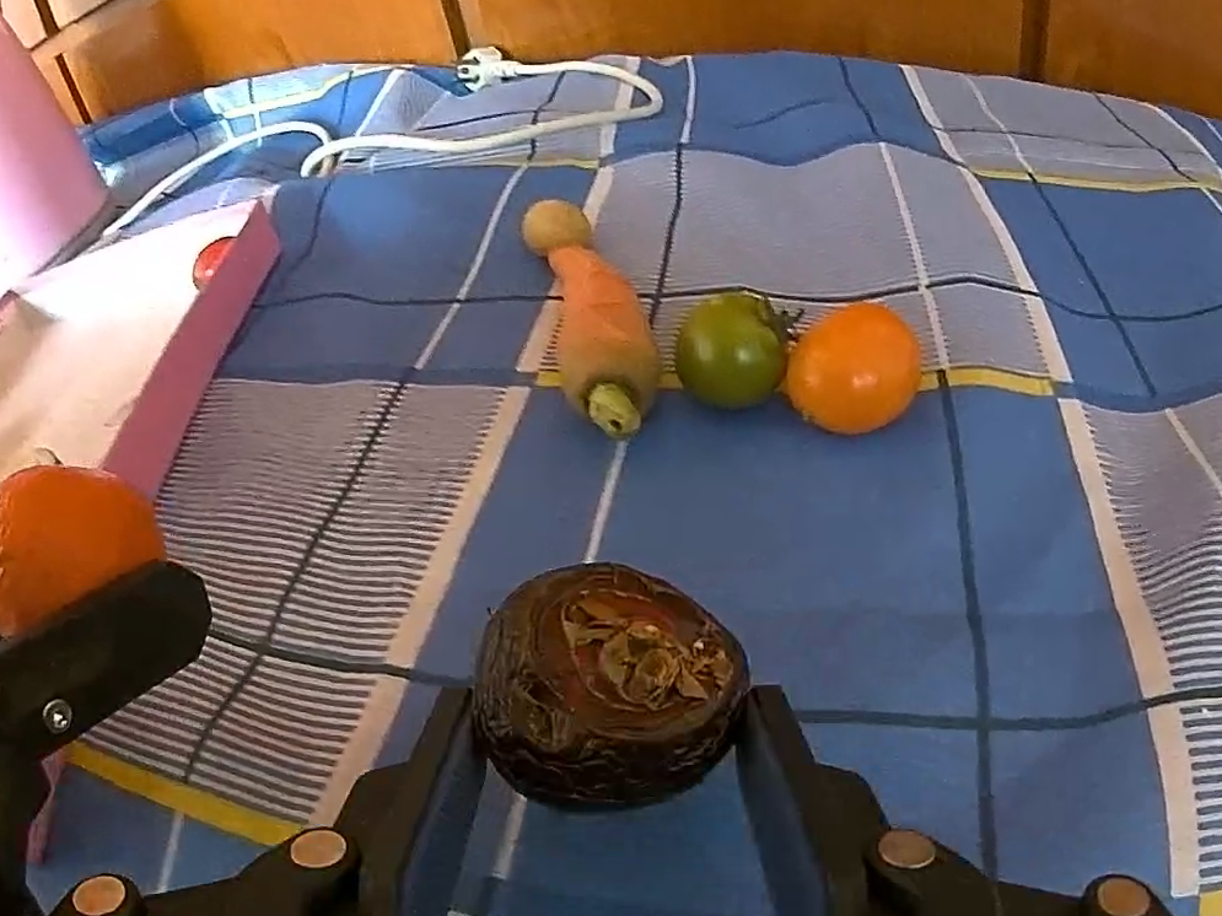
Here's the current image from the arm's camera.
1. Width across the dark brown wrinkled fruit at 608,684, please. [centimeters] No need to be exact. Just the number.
4
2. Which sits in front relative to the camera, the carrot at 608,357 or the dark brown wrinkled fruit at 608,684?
dark brown wrinkled fruit
